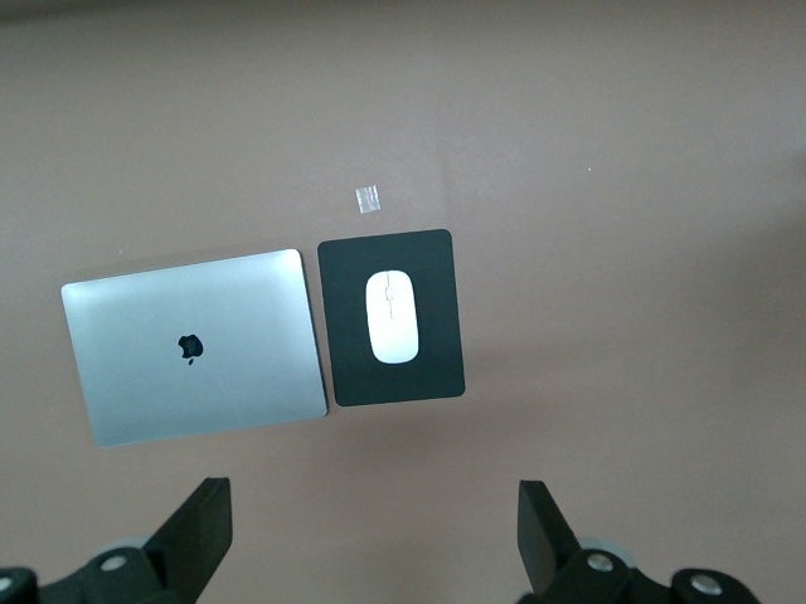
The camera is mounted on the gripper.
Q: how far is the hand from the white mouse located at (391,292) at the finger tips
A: 43.6 cm
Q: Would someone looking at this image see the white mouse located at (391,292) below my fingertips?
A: no
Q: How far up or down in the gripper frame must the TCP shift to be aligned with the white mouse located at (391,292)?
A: up: 4.2 cm
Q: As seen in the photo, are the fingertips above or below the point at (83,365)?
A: below
